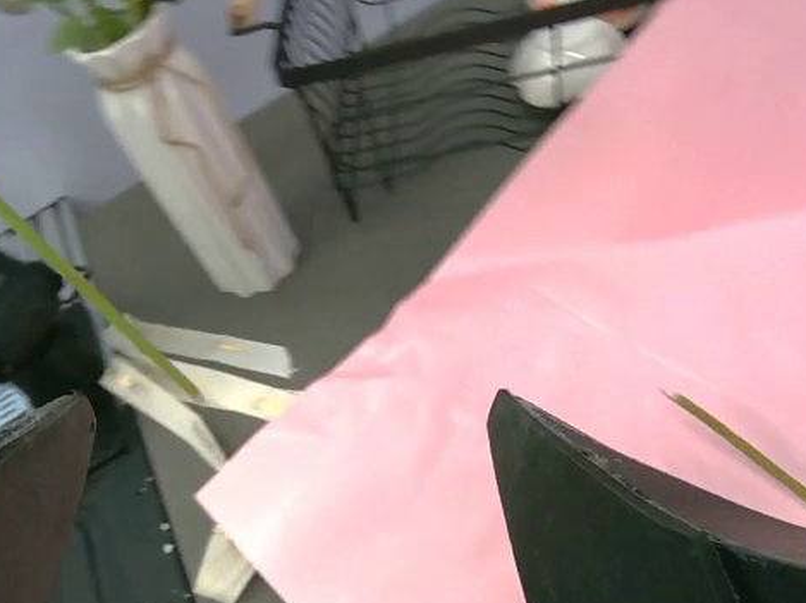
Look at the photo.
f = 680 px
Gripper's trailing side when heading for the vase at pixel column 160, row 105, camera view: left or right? right
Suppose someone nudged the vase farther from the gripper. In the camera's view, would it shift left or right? left
